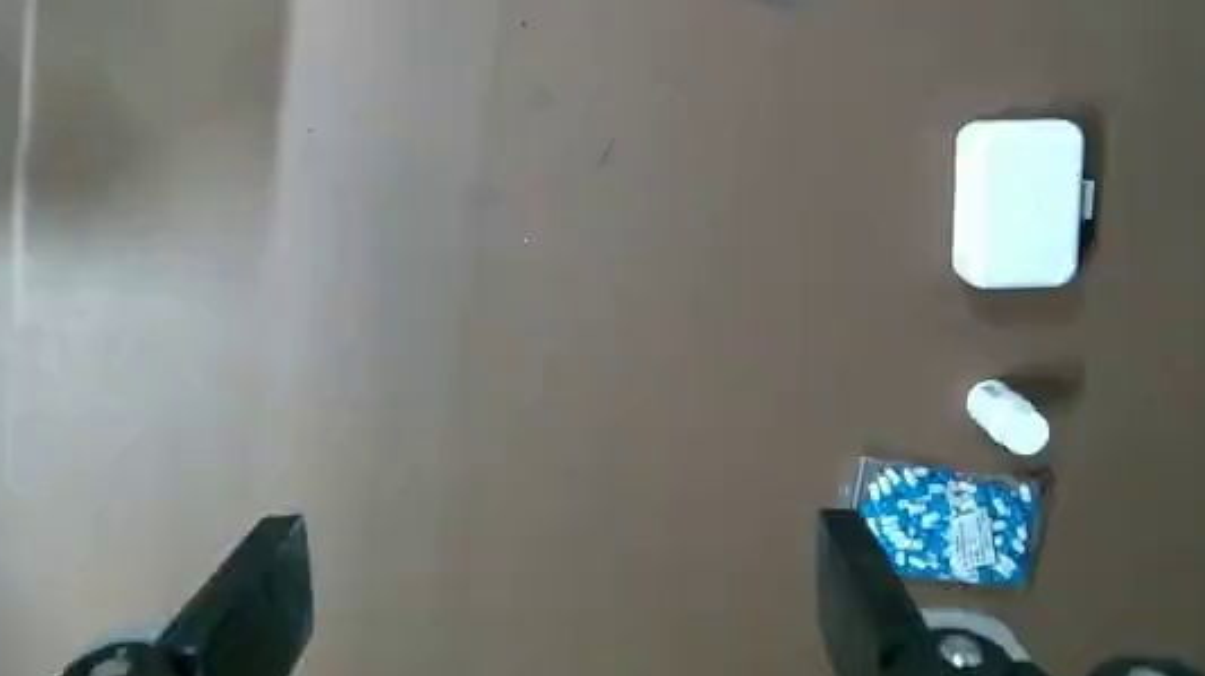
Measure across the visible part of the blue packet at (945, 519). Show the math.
Real size ≈ 8.2 cm
Edges: (938, 580), (951, 468)
Size in pixels = sqrt((951 - 938)^2 + (580 - 468)^2) = 113 px
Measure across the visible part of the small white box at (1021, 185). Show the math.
Real size ≈ 10.7 cm
Edges: (1021, 120), (1021, 288)
Size in pixels = 288 - 120 = 168 px
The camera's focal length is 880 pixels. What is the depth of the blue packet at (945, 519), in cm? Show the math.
Distance from the camera = focal length * real size / size in pixels = 880 * 8.2 / 113 = 63.9 cm
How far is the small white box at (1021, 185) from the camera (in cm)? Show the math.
Distance from the camera = focal length * real size / size in pixels = 880 * 10.7 / 168 = 56.0 cm
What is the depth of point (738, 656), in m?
0.634
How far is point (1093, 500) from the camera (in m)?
0.624
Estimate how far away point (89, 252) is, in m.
0.577
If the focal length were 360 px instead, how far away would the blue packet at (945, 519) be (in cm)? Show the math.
Distance from the camera = focal length * real size / size in pixels = 360 * 8.2 / 113 = 26.1 cm
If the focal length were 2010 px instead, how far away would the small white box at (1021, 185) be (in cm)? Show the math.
Distance from the camera = focal length * real size / size in pixels = 2010 * 10.7 / 168 = 128.0 cm
